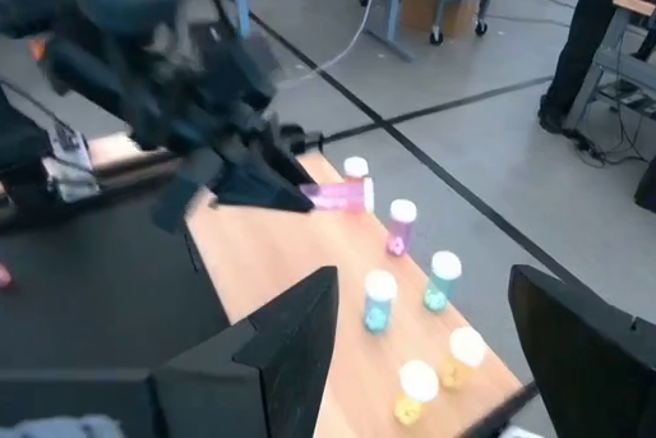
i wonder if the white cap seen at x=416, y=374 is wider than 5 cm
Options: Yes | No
No
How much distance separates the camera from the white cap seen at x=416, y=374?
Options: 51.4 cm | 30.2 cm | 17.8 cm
30.2 cm
